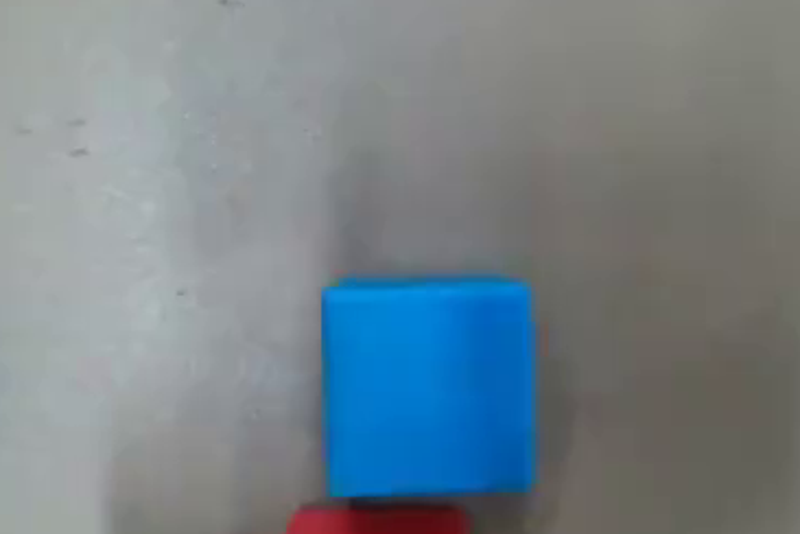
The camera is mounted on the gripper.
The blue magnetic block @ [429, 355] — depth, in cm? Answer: 14.0 cm
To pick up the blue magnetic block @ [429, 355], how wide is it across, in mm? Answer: 34 mm
